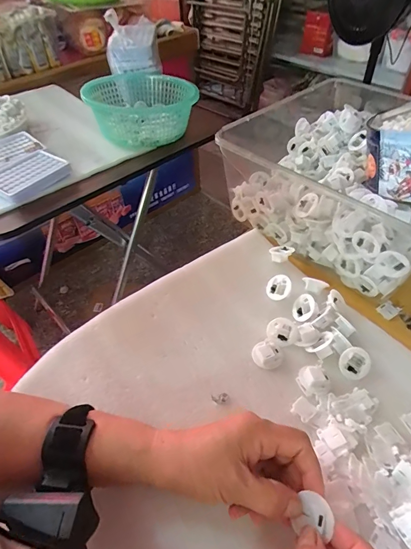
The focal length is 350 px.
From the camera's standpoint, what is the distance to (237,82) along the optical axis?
203.7 centimetres

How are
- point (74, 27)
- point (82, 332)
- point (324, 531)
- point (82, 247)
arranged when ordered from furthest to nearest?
point (82, 247) > point (74, 27) > point (82, 332) > point (324, 531)

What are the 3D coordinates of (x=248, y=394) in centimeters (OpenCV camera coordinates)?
(4.4, 12.2, 35.3)

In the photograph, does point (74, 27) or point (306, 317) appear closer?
point (306, 317)

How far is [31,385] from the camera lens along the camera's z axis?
1.232ft

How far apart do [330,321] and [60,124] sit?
2.565 ft

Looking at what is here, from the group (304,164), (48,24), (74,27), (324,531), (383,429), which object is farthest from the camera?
(74,27)

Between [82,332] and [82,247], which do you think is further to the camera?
[82,247]

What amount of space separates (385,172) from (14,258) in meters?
1.343

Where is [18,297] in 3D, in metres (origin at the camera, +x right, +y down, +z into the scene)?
(-0.726, 0.088, 1.341)

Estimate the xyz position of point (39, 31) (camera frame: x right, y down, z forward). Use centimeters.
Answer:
(-52.1, -76.2, 108.7)

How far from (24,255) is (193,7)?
5.785ft

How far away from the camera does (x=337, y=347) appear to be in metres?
0.372

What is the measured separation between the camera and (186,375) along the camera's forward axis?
36.6 centimetres

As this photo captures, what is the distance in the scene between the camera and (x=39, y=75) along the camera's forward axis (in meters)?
1.063

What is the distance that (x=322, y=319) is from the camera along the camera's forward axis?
391 mm

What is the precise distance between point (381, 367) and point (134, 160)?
23.55 inches

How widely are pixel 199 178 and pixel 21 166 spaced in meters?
1.321

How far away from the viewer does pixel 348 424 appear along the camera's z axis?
1.037ft

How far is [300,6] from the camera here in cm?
204.8

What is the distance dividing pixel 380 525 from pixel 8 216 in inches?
26.27

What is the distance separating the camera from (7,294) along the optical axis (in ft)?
2.798

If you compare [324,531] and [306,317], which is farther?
[306,317]
